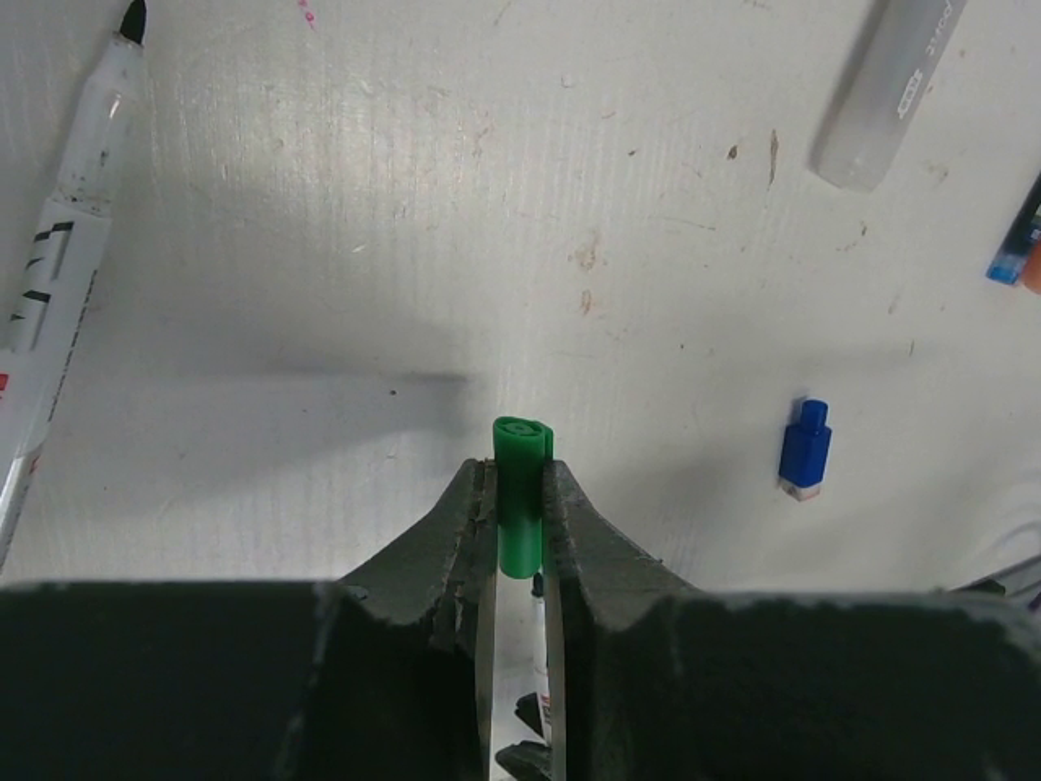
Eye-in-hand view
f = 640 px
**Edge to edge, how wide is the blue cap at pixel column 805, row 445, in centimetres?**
1.6 cm

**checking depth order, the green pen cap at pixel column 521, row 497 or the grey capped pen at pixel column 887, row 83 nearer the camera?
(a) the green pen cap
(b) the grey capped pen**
(a)

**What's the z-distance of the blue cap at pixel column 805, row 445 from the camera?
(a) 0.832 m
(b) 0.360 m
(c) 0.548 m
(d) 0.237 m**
(d)

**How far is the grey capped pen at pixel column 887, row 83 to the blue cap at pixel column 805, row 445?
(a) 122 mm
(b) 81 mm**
(a)

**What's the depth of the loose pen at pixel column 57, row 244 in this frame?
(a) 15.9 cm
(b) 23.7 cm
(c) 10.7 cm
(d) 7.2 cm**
(c)

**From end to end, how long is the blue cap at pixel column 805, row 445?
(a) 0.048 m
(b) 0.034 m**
(b)

